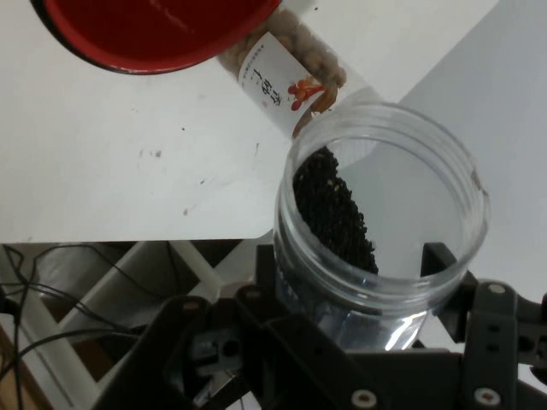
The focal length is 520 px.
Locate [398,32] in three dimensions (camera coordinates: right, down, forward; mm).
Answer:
(136, -188, 570)

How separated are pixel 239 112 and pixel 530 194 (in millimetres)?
542

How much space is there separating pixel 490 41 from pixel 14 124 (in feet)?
2.353

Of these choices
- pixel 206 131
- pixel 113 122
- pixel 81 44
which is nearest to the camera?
pixel 81 44

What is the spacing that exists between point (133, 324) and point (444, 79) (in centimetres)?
125.2

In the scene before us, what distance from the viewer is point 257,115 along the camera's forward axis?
496 mm

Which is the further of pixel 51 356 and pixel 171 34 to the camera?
pixel 51 356

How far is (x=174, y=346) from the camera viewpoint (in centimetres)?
11.7

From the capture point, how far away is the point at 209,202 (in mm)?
575

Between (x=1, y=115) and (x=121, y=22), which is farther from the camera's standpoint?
(x=1, y=115)

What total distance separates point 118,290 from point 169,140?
3.576 feet

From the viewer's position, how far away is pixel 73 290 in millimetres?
1588

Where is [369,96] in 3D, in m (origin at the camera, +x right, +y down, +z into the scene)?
(0.061, -0.069, 0.331)

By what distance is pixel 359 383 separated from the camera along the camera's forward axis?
0.312 feet

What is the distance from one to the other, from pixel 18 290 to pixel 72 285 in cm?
92.0

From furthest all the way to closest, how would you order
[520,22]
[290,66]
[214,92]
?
[520,22] → [214,92] → [290,66]

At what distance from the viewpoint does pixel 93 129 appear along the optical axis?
1.161ft

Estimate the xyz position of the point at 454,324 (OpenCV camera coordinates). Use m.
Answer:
(0.055, 0.037, 0.161)

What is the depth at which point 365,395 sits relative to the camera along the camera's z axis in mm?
92

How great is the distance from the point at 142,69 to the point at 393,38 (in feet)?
1.307

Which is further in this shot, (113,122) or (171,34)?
(113,122)

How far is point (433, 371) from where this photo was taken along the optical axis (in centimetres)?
11.0

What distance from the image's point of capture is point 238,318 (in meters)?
0.139
